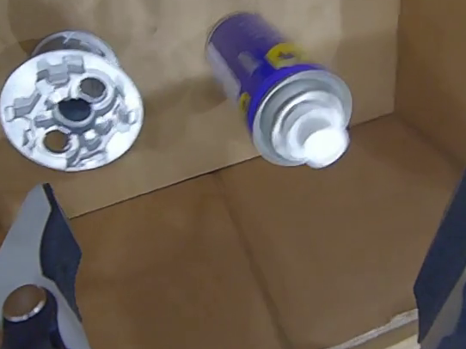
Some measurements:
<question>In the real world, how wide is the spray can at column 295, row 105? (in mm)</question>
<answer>39 mm</answer>
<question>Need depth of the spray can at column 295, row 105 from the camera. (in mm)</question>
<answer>166 mm</answer>
